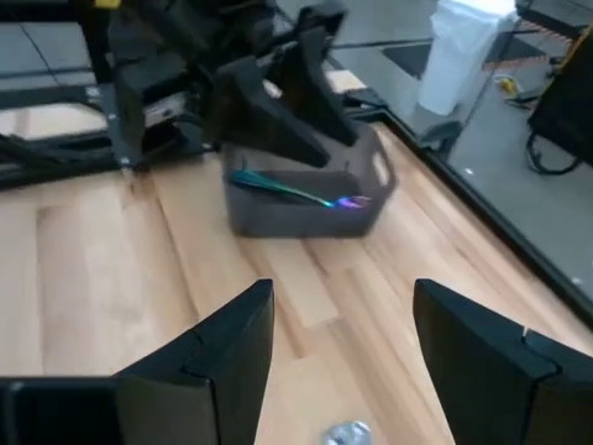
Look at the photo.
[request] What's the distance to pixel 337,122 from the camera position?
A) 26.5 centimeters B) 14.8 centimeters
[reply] A
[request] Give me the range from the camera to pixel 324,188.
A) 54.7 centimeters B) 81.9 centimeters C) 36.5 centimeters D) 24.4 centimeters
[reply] A
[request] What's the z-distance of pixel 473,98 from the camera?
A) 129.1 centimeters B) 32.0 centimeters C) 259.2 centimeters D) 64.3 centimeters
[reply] C
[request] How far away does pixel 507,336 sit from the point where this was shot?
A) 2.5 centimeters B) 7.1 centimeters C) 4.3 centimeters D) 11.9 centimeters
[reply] B
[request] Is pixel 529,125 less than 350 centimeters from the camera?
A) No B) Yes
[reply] B
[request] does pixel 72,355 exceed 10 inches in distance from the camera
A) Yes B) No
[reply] A
